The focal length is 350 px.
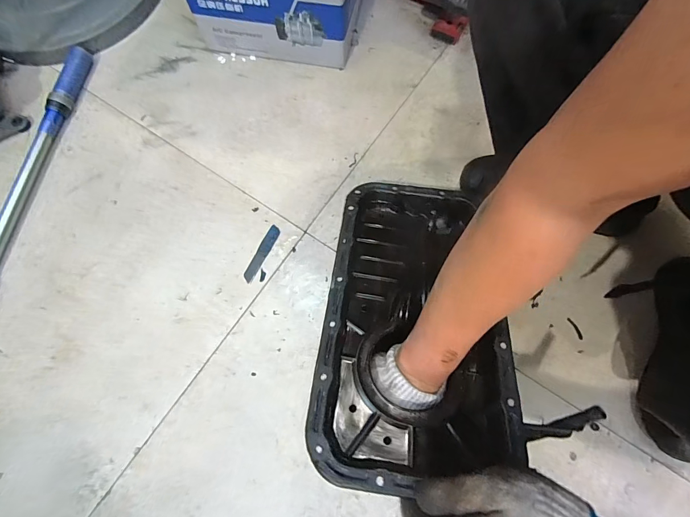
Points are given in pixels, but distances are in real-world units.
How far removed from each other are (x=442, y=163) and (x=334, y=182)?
0.189 m

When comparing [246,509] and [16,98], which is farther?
[16,98]

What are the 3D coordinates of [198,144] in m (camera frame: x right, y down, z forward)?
(-0.261, -0.202, 0.628)

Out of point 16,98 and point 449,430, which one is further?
point 16,98

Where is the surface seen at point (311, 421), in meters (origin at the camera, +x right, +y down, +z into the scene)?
(-0.033, 0.159, 0.342)

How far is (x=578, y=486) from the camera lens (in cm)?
46.5

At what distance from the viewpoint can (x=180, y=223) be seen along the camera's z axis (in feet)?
1.924

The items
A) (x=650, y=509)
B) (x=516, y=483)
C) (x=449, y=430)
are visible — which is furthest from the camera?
(x=650, y=509)

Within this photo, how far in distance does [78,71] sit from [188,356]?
58.0cm

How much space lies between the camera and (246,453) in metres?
0.485

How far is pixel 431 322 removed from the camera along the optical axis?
1.124 feet

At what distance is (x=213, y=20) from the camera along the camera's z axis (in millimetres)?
625

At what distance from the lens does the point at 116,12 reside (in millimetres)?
696

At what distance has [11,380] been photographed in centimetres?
52.4

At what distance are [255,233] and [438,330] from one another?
0.355 m

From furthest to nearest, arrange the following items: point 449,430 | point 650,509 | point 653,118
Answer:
1. point 650,509
2. point 449,430
3. point 653,118

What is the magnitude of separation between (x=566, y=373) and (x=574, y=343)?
47 millimetres

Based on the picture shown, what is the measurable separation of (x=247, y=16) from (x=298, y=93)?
0.144 meters

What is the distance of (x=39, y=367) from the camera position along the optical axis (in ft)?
1.734

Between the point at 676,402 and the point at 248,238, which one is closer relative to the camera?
the point at 676,402

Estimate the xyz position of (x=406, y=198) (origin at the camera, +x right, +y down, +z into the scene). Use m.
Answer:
(0.092, -0.089, 0.525)

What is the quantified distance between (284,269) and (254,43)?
43.3 cm

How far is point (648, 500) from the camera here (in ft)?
1.495
